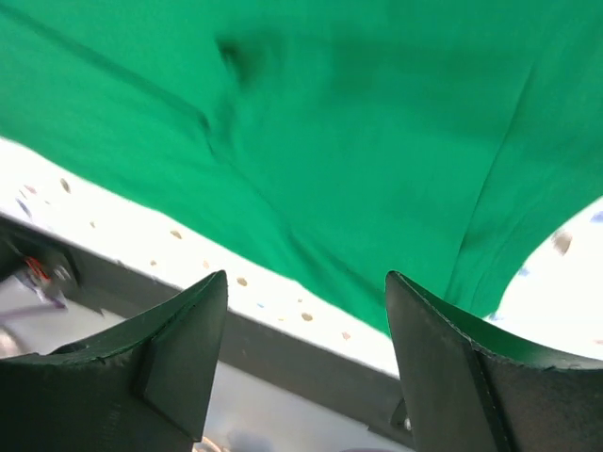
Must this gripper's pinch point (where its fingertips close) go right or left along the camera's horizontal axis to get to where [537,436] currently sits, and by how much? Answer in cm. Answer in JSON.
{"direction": "right", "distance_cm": 3.6}

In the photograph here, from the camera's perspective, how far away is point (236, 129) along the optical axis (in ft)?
0.82

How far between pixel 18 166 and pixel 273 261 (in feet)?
0.94

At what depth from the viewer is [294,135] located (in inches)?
9.38

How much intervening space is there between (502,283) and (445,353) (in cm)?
19.6

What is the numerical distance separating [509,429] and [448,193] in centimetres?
18.1

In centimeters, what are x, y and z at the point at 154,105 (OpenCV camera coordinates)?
(-11.0, -9.0, 26.4)

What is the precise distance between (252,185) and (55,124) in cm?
19.0

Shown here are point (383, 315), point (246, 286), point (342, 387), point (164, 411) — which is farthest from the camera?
point (342, 387)

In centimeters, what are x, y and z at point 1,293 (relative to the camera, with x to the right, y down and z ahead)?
(-50.7, 10.1, 60.3)

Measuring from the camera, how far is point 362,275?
0.961 feet

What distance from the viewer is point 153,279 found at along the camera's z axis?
16.19 inches

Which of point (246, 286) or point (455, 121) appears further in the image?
point (246, 286)

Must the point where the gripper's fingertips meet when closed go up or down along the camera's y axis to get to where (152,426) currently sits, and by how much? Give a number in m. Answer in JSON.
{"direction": "down", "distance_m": 0.023}

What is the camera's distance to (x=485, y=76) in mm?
180

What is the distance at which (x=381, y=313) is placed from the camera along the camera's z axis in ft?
1.02

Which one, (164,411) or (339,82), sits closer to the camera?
(164,411)

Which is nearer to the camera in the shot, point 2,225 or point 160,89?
point 160,89

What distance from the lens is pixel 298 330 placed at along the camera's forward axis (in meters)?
0.37

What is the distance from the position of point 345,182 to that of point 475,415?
190mm

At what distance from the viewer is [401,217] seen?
0.25m

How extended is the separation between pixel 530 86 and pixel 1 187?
512 millimetres

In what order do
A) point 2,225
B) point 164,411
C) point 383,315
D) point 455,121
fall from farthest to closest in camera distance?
point 2,225 → point 383,315 → point 455,121 → point 164,411

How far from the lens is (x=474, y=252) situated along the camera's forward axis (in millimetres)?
243

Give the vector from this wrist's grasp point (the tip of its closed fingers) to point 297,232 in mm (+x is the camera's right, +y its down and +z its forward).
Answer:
(-8, -18, 141)

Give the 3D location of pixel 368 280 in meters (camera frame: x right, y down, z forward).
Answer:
(0.047, 0.038, 0.294)

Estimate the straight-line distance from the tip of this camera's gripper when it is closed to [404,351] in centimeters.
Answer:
4.9
